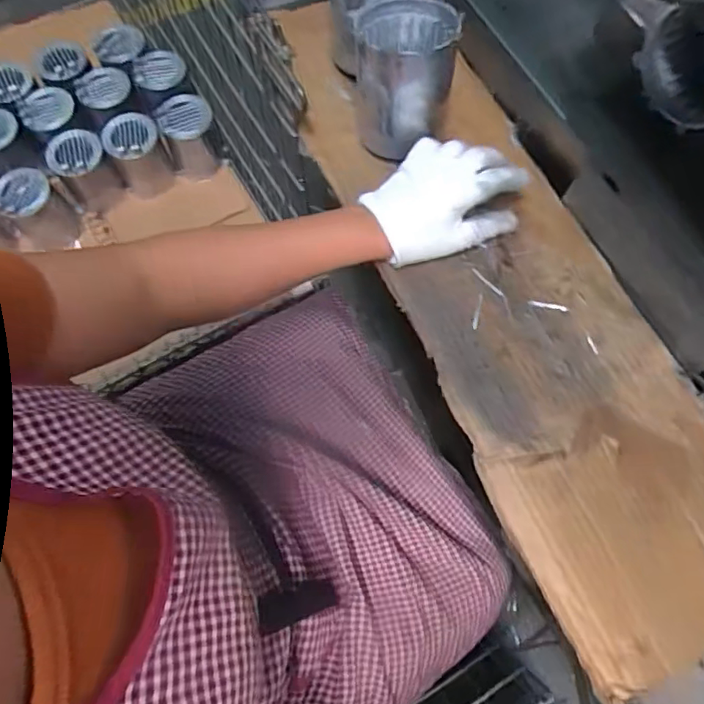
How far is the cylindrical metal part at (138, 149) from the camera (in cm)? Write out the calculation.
Endpoints: (119, 114), (160, 194)
Physical span ~ 15.4 cm
Apparent span = sqrt((160 - 119)**2 + (194 - 114)**2) = 90 px
Focal length ~ 560 px
Distance = focal length * physical span / apparent span = 560 * 15.4 / 90 = 95.8 cm
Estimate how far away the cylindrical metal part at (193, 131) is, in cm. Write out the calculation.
Endpoints: (176, 95), (208, 177)
Physical span ~ 15.3 cm
Apparent span = sqrt((208 - 176)**2 + (177 - 95)**2) = 88 px
Distance = focal length * physical span / apparent span = 560 * 15.3 / 88 = 97.4 cm
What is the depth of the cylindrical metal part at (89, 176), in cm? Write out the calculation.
Endpoints: (58, 134), (116, 204)
Physical span ~ 15.5 cm
Apparent span = sqrt((116 - 58)**2 + (204 - 134)**2) = 91 px
Distance = focal length * physical span / apparent span = 560 * 15.5 / 91 = 95.4 cm
